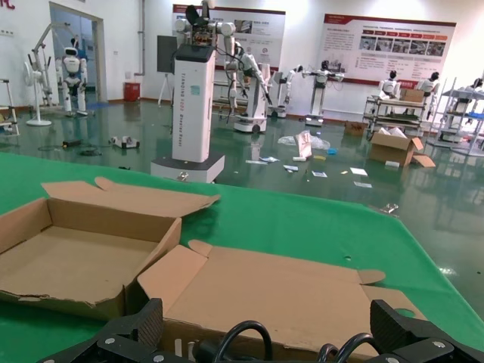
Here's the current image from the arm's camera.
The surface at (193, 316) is 5 cm above the table.
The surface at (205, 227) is 0 cm above the table.
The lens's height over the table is 28 cm.
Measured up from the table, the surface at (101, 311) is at 3 cm.
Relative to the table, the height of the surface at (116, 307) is 3 cm.
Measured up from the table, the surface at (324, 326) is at 3 cm.
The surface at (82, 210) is 4 cm above the table.
